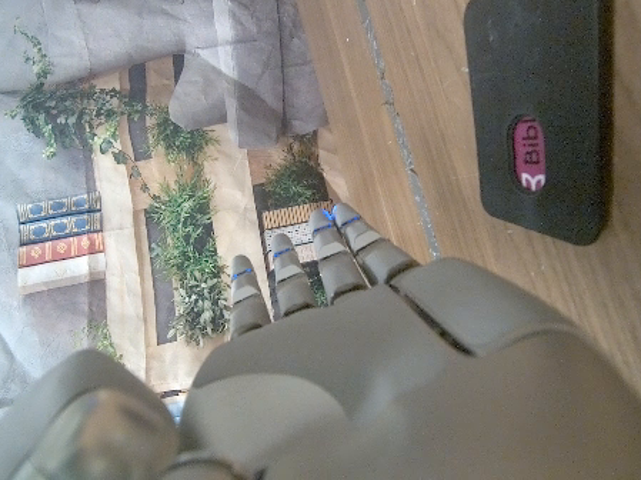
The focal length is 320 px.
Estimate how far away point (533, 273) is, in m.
0.158
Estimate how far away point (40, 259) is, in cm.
51.5
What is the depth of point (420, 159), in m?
0.247
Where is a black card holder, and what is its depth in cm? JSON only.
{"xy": [543, 102], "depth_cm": 12.2}
